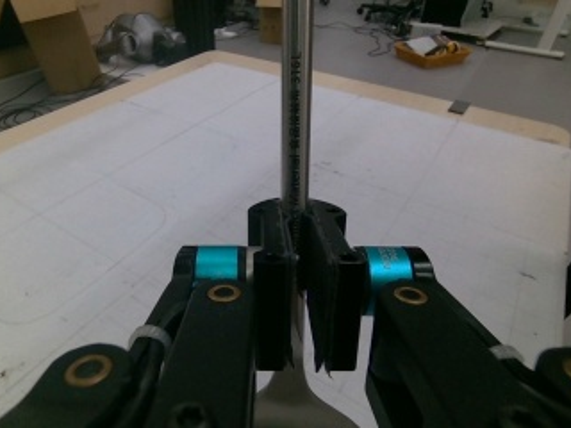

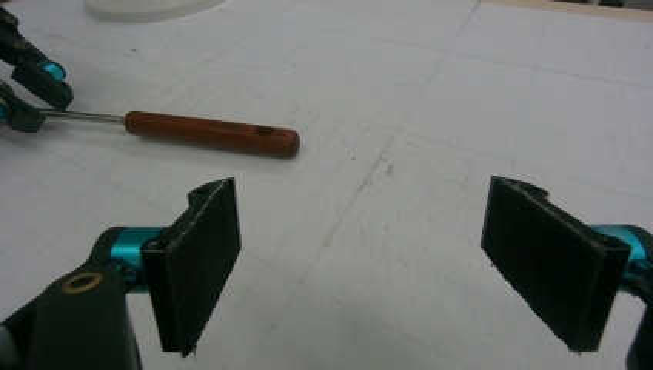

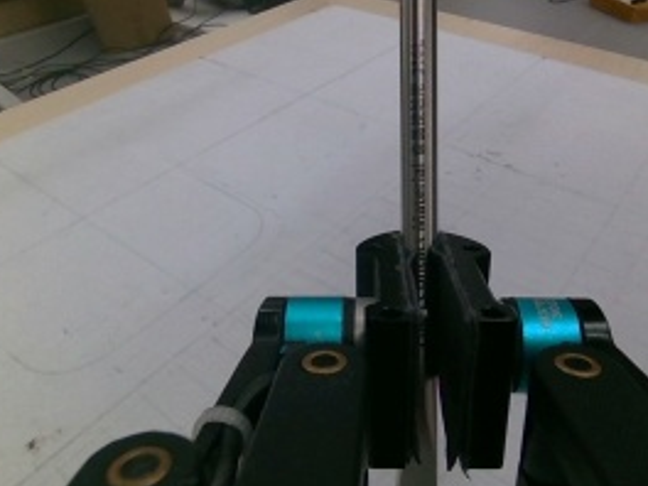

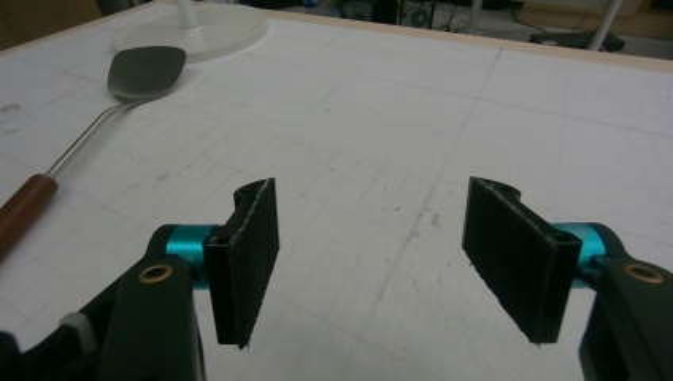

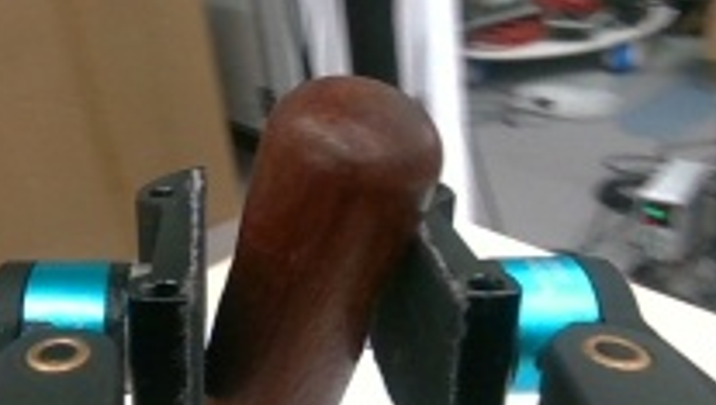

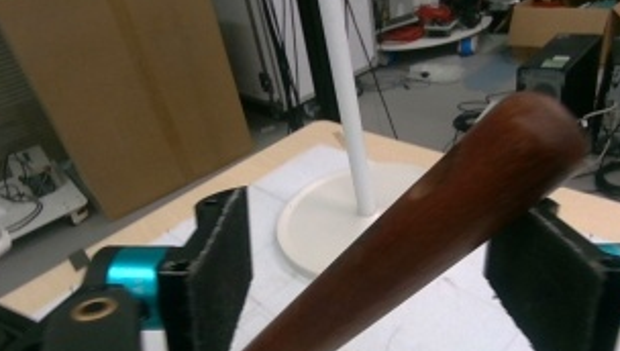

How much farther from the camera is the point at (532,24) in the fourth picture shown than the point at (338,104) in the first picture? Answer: 165 centimeters
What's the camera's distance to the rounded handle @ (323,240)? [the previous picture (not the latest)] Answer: 9 centimeters
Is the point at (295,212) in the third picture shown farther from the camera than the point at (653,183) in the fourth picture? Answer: yes
